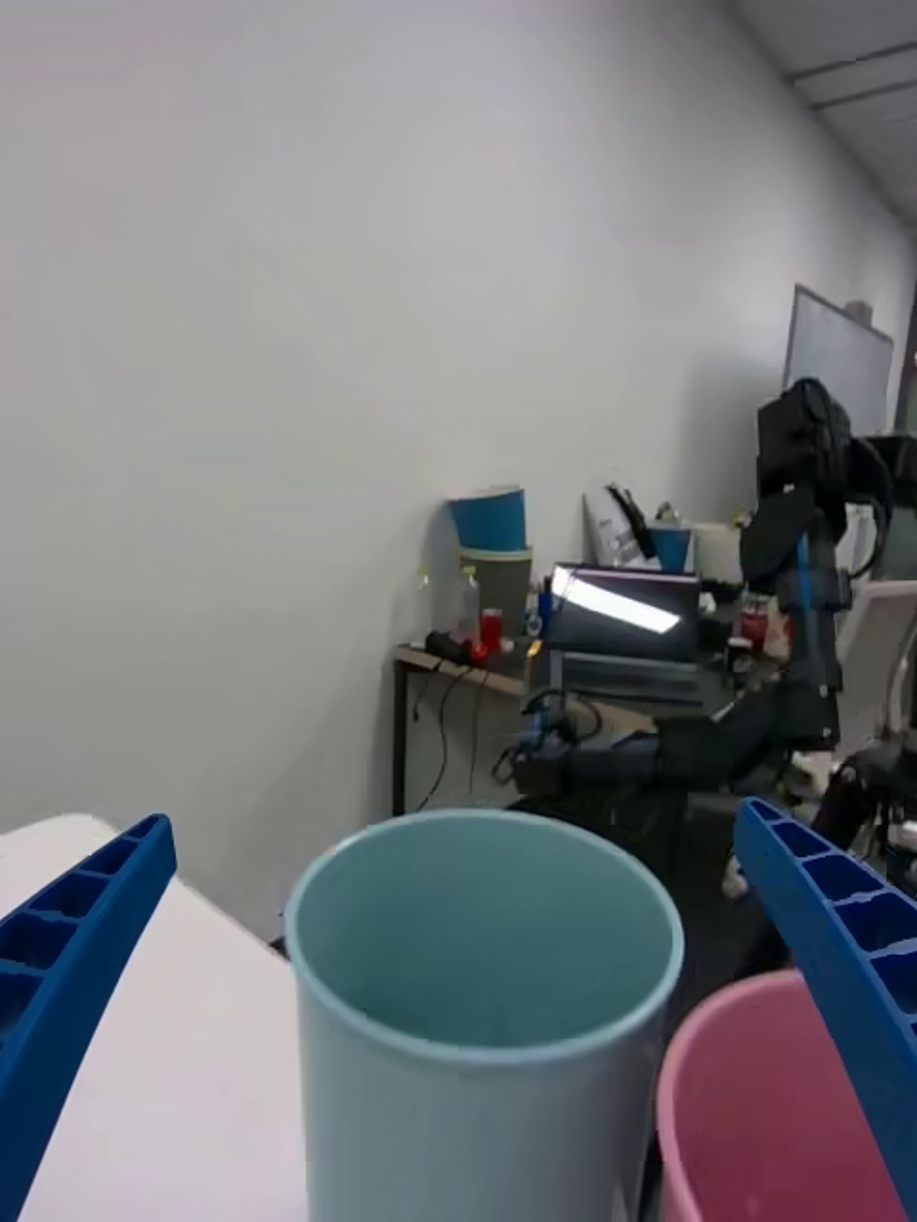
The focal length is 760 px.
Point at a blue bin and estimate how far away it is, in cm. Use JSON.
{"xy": [476, 1014], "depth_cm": 40.8}
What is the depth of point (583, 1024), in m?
0.372
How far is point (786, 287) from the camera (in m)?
3.470
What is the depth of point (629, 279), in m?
2.449
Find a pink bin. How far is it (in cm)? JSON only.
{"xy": [767, 1110], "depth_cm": 27.9}
